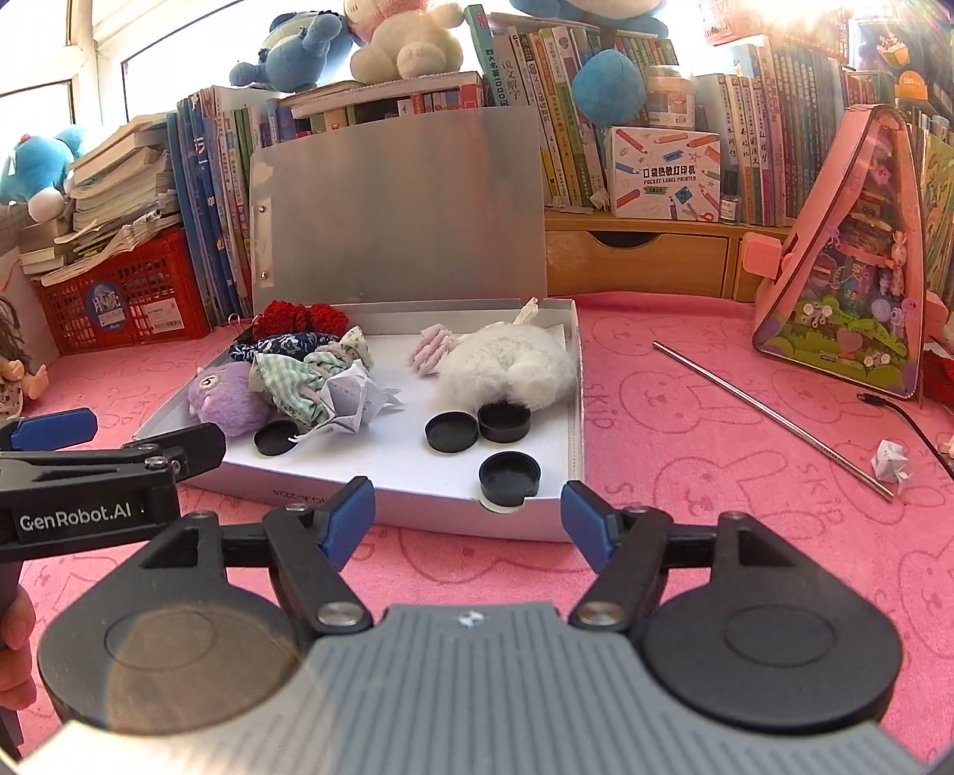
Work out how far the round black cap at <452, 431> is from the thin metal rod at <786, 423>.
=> Somewhere around 23.5 centimetres.
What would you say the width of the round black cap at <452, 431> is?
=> Looks like 3.4 centimetres.
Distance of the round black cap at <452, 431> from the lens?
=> The round black cap at <452, 431> sits about 27.9 centimetres away.
